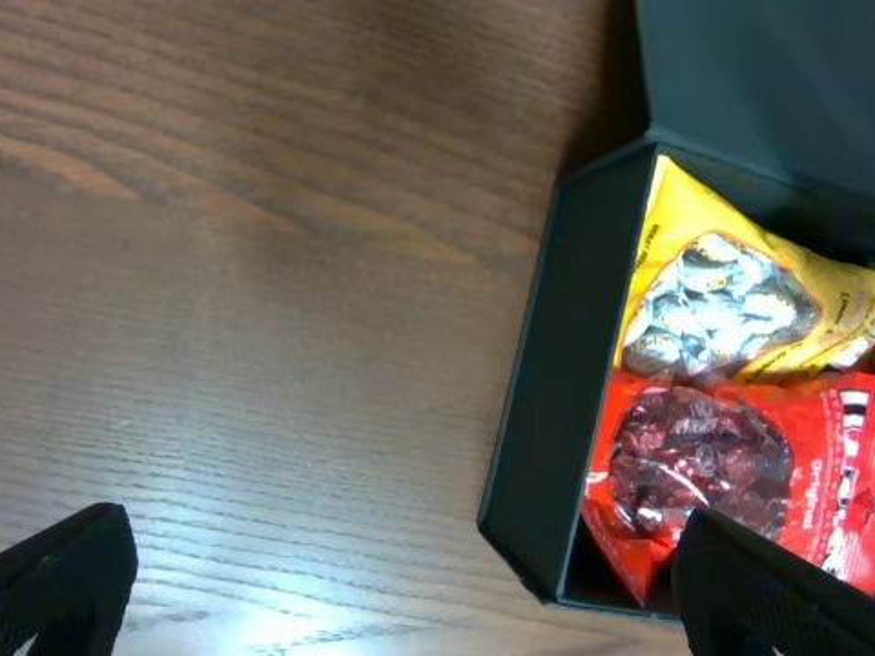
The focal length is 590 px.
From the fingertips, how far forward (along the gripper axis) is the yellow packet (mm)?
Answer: 158 millimeters.
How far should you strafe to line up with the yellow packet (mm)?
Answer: 149 millimeters to the right.
